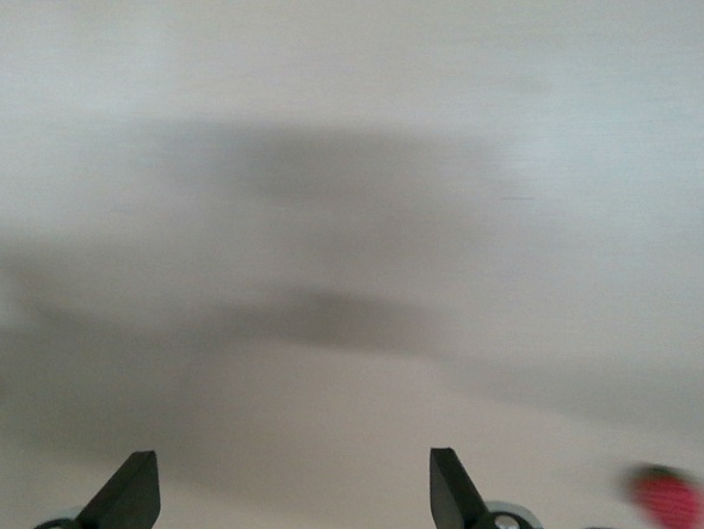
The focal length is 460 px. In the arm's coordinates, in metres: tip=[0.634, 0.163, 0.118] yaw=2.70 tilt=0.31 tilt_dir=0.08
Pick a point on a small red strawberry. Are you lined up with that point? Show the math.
Small red strawberry: pixel (671, 500)
Spot straight below the gripper: (358, 336)
Error right in the picture ~ 0.172 m
Error up in the picture ~ -0.074 m
Picture right, in the arm's axes = (cos(yaw), sin(yaw)) = (cos(2.70), sin(2.70)) = (-0.904, 0.427)
Picture up, in the arm's axes = (-sin(yaw), cos(yaw)) = (-0.427, -0.904)
Move = error right * picture right + error up * picture up = 0.172 * (-0.904, 0.427) + (-0.074) * (-0.427, -0.904) = (-0.124, 0.140) m
New position = tip + move = (0.634, 0.163) + (-0.124, 0.140) = (0.510, 0.303) m
Length of the move = sqrt((-0.124)**2 + 0.140**2) = 0.187 m
Lined up (within 0.02 m)? 0.187 >= 0.02, so no
